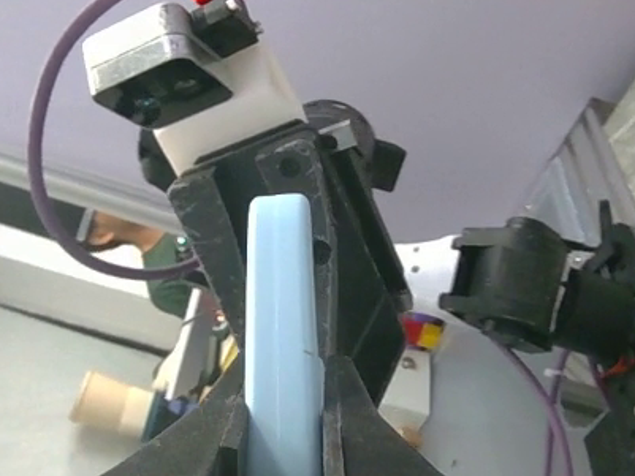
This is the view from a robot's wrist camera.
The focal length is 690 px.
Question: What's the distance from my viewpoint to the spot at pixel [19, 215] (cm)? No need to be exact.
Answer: 93

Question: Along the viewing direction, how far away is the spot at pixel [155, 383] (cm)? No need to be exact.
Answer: 330

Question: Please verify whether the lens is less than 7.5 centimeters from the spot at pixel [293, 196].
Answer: No.

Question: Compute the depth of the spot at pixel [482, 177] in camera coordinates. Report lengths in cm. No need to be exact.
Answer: 80

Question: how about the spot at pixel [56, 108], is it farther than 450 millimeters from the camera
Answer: Yes.

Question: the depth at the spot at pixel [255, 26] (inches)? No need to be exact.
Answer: 10

